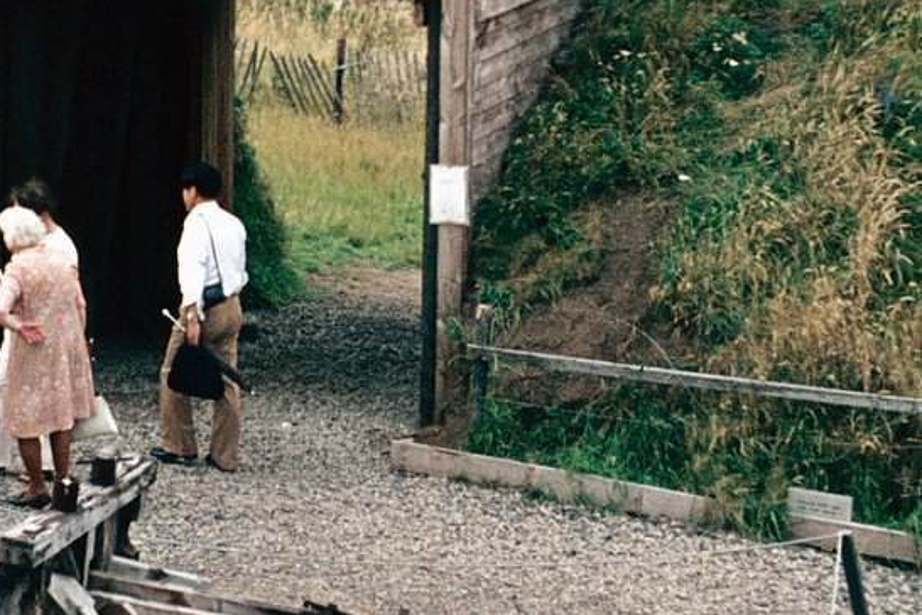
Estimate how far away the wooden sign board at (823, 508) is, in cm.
1369.5
